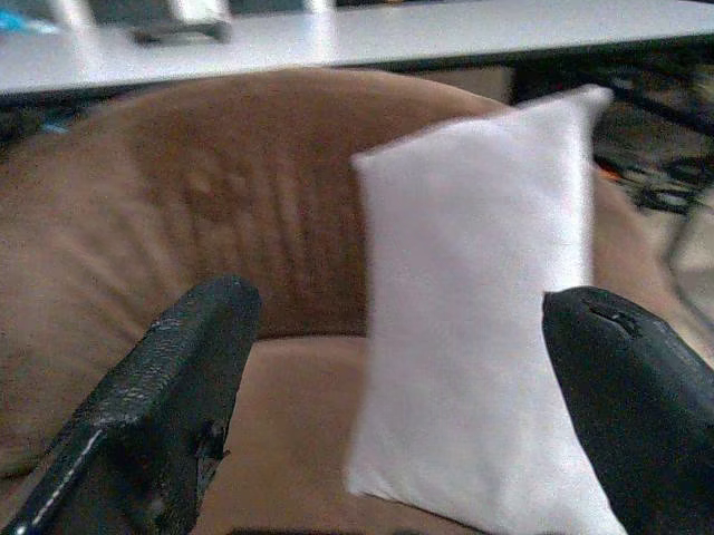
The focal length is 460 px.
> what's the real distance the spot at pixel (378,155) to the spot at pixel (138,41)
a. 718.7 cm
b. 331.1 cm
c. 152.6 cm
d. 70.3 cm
d
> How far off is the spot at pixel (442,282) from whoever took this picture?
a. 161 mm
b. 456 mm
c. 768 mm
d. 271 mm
b
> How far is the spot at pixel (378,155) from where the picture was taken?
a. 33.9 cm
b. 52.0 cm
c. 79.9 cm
b
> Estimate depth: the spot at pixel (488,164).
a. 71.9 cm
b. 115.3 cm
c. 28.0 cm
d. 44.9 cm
d
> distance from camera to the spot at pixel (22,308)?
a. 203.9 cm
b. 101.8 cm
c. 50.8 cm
c
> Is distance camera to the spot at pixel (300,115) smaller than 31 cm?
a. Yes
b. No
b
